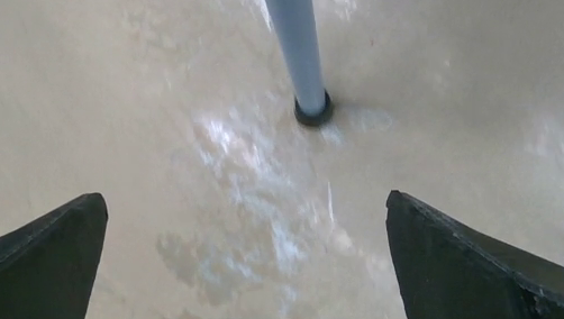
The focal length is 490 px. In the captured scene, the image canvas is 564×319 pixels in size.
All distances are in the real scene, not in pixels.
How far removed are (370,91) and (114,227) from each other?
0.194m

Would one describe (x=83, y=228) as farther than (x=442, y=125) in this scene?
No

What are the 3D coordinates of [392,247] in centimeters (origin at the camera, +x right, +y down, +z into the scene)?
(3.2, 2.6, 14.8)

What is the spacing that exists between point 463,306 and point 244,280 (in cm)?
21.1

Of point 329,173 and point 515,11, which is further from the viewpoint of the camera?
point 329,173

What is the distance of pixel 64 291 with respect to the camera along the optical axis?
0.114 m

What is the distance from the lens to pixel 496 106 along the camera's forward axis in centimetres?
23.3

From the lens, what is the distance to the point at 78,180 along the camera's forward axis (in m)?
0.331

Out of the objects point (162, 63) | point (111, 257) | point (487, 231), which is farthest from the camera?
point (111, 257)

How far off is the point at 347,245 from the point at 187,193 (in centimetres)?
10.3

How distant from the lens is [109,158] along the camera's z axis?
1.043 ft

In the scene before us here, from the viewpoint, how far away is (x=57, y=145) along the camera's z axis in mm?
332

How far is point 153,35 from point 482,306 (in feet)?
0.823

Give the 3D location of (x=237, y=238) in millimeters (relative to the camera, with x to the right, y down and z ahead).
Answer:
(-27, 47, 294)

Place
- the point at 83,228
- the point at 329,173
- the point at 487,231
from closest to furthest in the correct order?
the point at 83,228, the point at 487,231, the point at 329,173

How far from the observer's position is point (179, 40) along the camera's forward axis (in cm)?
28.4

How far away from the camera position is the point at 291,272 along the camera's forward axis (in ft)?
0.935

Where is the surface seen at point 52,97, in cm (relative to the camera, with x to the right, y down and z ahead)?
(-16.0, -4.3, 32.7)

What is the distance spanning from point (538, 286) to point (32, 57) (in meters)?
0.341

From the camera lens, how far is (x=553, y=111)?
8.85 inches

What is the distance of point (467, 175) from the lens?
24.2 centimetres

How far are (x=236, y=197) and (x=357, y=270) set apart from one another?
0.263 feet

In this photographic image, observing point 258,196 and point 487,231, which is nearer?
point 487,231
